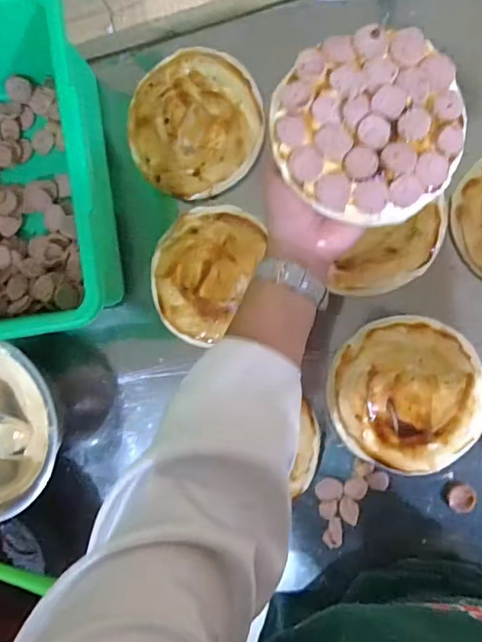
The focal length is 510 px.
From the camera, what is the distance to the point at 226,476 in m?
0.329

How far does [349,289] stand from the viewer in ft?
1.689

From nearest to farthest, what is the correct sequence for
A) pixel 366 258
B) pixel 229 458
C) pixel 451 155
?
pixel 229 458, pixel 451 155, pixel 366 258

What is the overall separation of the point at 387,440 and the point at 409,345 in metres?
0.095

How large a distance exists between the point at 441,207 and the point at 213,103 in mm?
256

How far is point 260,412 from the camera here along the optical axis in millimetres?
348

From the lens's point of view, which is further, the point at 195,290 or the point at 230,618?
the point at 195,290

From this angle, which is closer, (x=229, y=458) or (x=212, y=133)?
(x=229, y=458)

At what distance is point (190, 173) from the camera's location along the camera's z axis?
0.551 metres

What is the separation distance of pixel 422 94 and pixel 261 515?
1.088 feet

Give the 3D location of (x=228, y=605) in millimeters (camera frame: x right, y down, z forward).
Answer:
(-7, 165, 298)

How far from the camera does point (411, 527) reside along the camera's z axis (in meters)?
0.513

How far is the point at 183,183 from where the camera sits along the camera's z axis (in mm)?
550

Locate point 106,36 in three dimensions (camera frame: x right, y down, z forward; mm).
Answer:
(-147, -310, 560)

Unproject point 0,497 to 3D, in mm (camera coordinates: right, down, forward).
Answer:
(-252, 185, 537)

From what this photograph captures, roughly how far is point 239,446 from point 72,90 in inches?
13.42

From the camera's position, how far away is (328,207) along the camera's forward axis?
40.0cm

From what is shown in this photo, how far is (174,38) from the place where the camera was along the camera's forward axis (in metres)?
0.564

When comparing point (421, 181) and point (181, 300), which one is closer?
point (421, 181)

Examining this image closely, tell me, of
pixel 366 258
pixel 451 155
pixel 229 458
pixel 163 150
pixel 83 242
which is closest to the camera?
pixel 229 458

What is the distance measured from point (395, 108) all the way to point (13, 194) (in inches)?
16.98

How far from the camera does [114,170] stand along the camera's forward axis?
24.29 inches

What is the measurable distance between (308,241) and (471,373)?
208 millimetres
